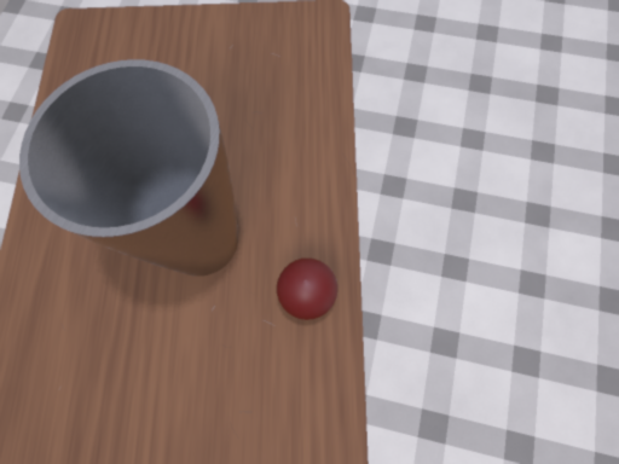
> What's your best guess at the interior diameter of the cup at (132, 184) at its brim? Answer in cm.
8.0
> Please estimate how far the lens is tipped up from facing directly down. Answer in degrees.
20
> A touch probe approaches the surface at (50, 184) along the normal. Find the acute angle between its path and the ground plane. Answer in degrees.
4
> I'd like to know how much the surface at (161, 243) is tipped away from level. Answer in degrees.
84
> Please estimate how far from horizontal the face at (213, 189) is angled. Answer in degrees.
85
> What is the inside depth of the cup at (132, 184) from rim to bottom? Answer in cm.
13.5
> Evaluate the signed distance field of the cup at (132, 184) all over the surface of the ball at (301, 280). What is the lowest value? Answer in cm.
3.7
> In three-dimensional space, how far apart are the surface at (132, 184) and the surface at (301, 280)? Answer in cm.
11.9
